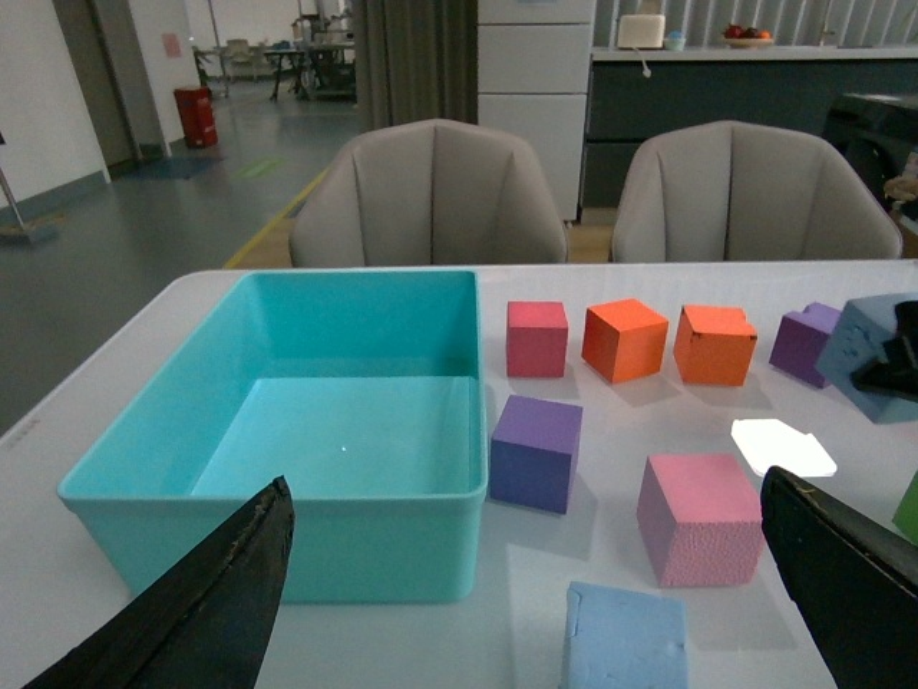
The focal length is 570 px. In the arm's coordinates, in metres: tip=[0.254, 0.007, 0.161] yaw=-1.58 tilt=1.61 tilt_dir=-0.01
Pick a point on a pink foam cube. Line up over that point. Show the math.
Pink foam cube: pixel (699, 513)
Spot straight below the gripper: below the image
Gap right in the image ≈ 0.141 m
Gap up in the image ≈ 0.177 m
Image right, in the arm's axes = (cos(yaw), sin(yaw)) = (cos(-1.58), sin(-1.58)) = (-0.009, -1.000)
Image up, in the arm's axes = (-sin(yaw), cos(yaw)) = (1.000, -0.009)
Move = gap right · image right + gap up · image up = 0.141 · (-0.009, -1.000) + 0.177 · (1.000, -0.009) = (0.176, -0.143) m
Target = tip + move = (0.254, 0.007) + (0.176, -0.143) = (0.430, -0.136) m
Distance to move = √(0.176² + (-0.143)²) = 0.227 m
Lined up already (within 0.02 m)? 0.227 ≥ 0.02, so no
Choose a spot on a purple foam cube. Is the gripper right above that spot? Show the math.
Purple foam cube: pixel (537, 434)
Spot straight below the gripper: below the image
Gap right in the image ≈ 0.053 m
Gap up in the image ≈ 0.253 m
Image right, in the arm's axes = (cos(yaw), sin(yaw)) = (cos(-1.58), sin(-1.58)) = (-0.009, -1.000)
Image up, in the arm's axes = (-sin(yaw), cos(yaw)) = (1.000, -0.009)
Move = gap right · image right + gap up · image up = 0.053 · (-0.009, -1.000) + 0.253 · (1.000, -0.009) = (0.253, -0.055) m
Target = tip + move = (0.254, 0.007) + (0.253, -0.055) = (0.507, -0.048) m
Distance to move = √(0.253² + (-0.055)²) = 0.259 m
Lined up (within 0.02 m)? 0.259 ≥ 0.02, so no
